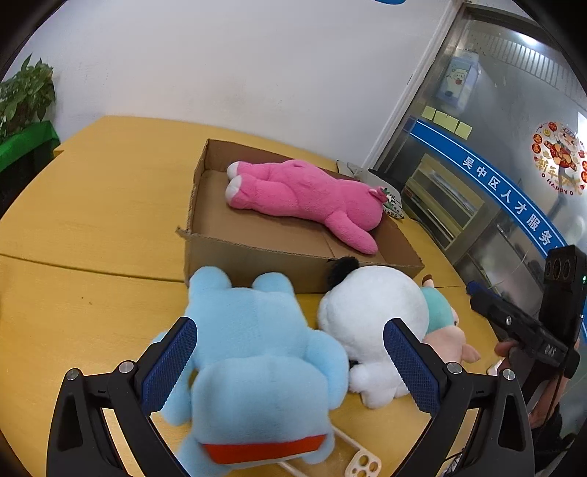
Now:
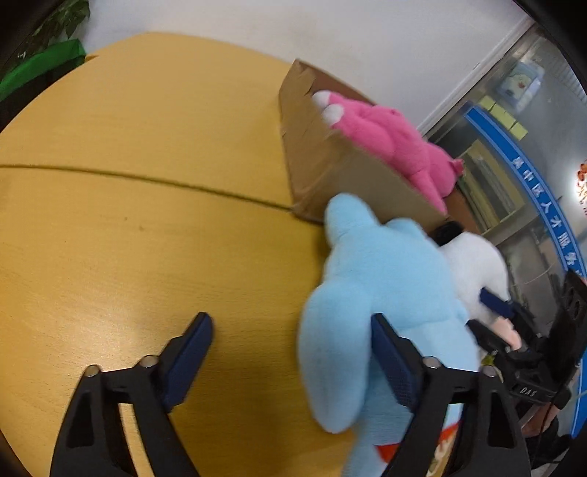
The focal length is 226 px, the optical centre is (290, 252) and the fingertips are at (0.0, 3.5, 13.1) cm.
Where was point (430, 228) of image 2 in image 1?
[319, 271]
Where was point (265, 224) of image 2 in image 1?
[162, 295]
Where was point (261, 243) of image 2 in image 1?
[158, 308]
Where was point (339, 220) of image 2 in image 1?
[194, 289]
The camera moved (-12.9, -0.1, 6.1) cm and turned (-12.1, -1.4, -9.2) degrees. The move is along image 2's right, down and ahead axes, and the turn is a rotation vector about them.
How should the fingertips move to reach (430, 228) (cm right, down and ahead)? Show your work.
Same point in image 1: (319, 271)
Lens distortion: too large to triangulate
Estimated depth ≈ 22.3 cm
Right of the camera ≈ 16.1 cm
Down from the camera ≈ -2.8 cm
From the fingertips = (right, down, depth) - fingertips = (16.1, -2.8, 22.3) - (0.0, 3.5, 13.1) = (16.1, -6.3, 9.2) cm
Between the fingers? no
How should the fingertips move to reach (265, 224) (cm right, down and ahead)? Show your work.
Same point in image 1: (162, 295)
Lens distortion: too large to triangulate
Estimated depth ≈ 18.2 cm
Right of the camera = (x - centre x) · depth / focal length = (265 - 290) · 18.2 / 226 = -2.0 cm
Down from the camera = (y - centre y) · depth / focal length = (224 - 252) · 18.2 / 226 = -2.3 cm
From the fingertips = (right, down, depth) - fingertips = (-2.0, -2.3, 18.2) - (0.0, 3.5, 13.1) = (-2.0, -5.8, 5.1) cm
Between the fingers? no
